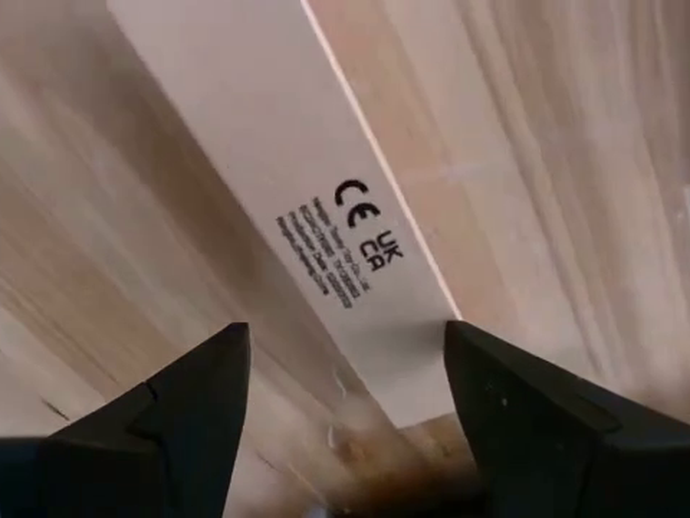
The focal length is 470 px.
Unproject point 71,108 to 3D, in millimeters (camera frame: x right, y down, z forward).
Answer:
(-60, -33, 97)

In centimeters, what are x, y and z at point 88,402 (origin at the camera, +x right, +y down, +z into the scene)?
(-8.1, 4.5, 14.1)

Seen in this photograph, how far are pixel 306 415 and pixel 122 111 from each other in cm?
10.3

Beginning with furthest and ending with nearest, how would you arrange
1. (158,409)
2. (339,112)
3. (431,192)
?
(431,192), (339,112), (158,409)

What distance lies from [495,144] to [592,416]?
6.3 centimetres

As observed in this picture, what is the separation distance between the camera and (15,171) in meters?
0.103

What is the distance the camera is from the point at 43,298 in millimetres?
120

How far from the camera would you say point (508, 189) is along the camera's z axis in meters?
0.114

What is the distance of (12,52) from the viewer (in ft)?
0.297

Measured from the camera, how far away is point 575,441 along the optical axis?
64 millimetres

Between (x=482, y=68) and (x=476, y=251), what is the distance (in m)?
0.044

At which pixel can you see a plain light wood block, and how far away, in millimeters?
(272, 158), 91 millimeters

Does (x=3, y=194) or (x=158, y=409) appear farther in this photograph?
(x=3, y=194)

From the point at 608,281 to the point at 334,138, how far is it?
87 millimetres

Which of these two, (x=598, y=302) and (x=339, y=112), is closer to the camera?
(x=339, y=112)

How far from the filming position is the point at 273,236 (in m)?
0.099

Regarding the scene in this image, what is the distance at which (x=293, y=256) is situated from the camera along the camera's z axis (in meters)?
0.101

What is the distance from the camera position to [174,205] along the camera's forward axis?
0.110 meters
